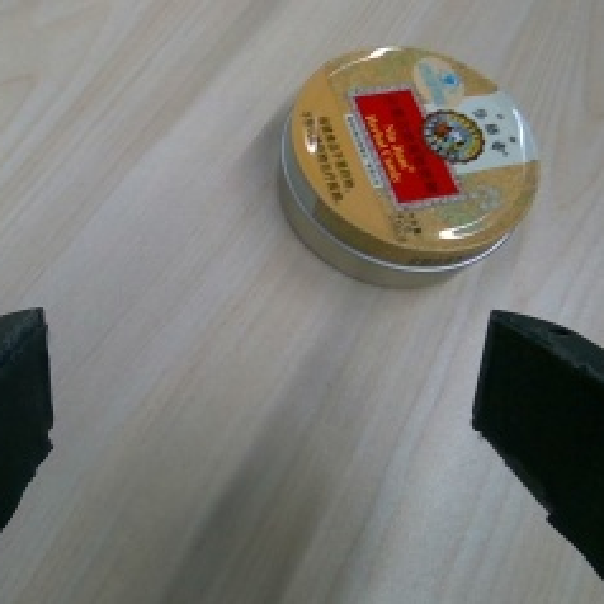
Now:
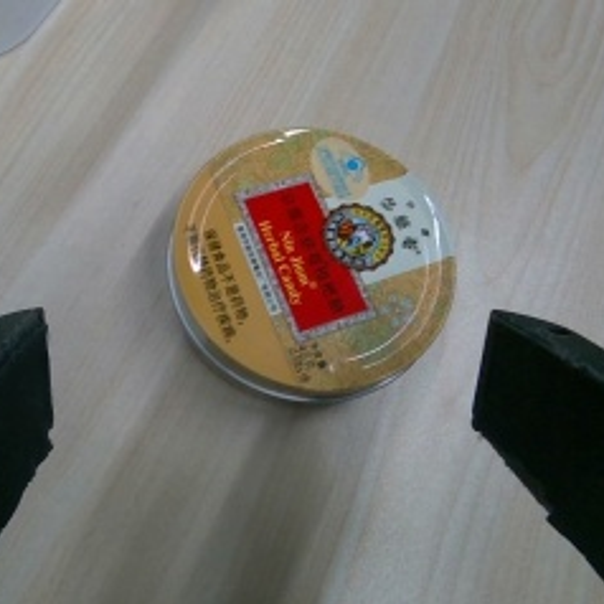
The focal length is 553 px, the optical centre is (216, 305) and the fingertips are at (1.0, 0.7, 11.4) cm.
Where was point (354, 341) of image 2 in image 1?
[446, 216]
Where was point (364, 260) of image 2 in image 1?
[457, 155]
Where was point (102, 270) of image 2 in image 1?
[216, 159]
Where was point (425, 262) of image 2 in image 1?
[511, 163]
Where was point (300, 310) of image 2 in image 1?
[400, 187]
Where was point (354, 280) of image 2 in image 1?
[447, 169]
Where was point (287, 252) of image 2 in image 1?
[390, 141]
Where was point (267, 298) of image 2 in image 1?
[371, 174]
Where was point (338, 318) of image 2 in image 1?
[433, 197]
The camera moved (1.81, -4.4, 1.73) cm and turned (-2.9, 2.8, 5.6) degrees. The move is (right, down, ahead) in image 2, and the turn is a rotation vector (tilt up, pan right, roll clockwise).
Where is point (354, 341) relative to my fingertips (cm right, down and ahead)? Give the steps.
In image 1: (446, 216)
Lens distortion: small
Corrected for the turn = (446, 216) rotated by (2.9, -2.8, -5.6) degrees = (406, 168)
Parallax in y = 168 - 341 = -173 px
Pixels from centre = 168 - 305 = -137 px
Depth = (focal length · move down - pixels from centre · move ahead) / parallax = (553 · (-4.4) - (-137) · 1.73) / (-173) = (-2433.2 - (-237.01)) / (-173) = -2196.19 / (-173) = 12.7 cm
Right of the camera = (x - centre x) · depth / focal length = (354 - 216) · 12.7 / 553 = 3.2 cm
Down from the camera = (y - centre y) · depth / focal length = (341 - 305) · 12.7 / 553 = 0.8 cm
Offset = (right, down, depth) - fingertips = (3.2, 0.8, 12.7) - (1.0, 0.7, 11.4) = (2.2, 0.1, 1.3) cm
Is that point where the fingertips would close? maybe
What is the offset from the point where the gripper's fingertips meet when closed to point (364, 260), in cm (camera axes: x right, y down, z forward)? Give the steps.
In image 1: (457, 155)
Lens distortion: small
Corrected for the turn = (457, 155) rotated by (2.9, -2.8, -5.6) degrees = (412, 106)
Parallax in y = 106 - 260 = -154 px
Pixels from centre = 106 - 305 = -199 px
Depth = (focal length · move down - pixels from centre · move ahead) / parallax = (553 · (-4.4) - (-199) · 1.73) / (-154) = (-2433.2 - (-344.27)) / (-154) = -2088.93 / (-154) = 13.6 cm
Right of the camera = (x - centre x) · depth / focal length = (364 - 216) · 13.6 / 553 = 3.6 cm
Down from the camera = (y - centre y) · depth / focal length = (260 - 305) · 13.6 / 553 = -1.1 cm
Offset = (right, down, depth) - fingertips = (3.6, -1.1, 13.6) - (1.0, 0.7, 11.4) = (2.6, -1.8, 2.2) cm
Is that point where the fingertips would close? no
